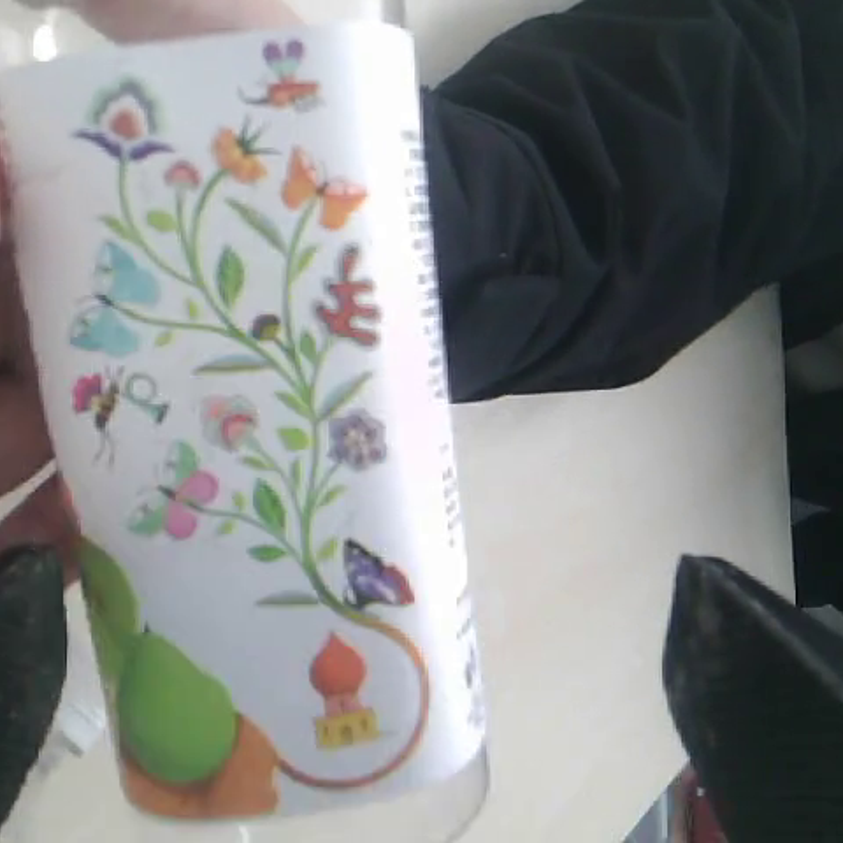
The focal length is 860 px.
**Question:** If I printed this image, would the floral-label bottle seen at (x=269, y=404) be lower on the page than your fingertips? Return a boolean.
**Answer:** False

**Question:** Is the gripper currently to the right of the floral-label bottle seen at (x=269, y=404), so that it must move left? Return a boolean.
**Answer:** True

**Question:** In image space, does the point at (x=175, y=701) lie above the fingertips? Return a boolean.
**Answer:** False

